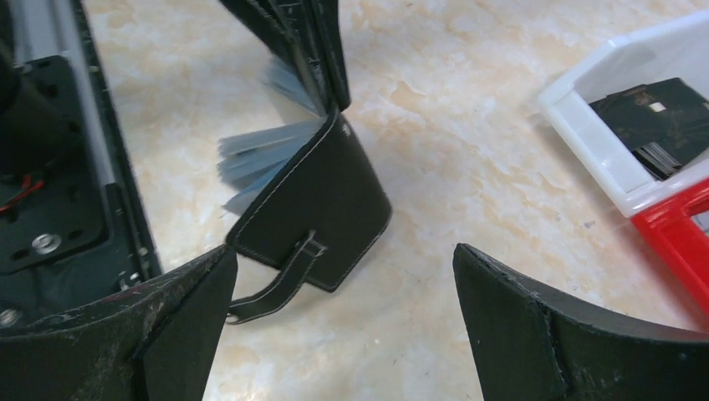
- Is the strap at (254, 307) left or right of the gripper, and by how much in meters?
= left by 0.051
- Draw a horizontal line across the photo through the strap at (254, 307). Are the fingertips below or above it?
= above
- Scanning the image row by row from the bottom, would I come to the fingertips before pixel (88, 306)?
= no
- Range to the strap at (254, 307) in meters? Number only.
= 0.199
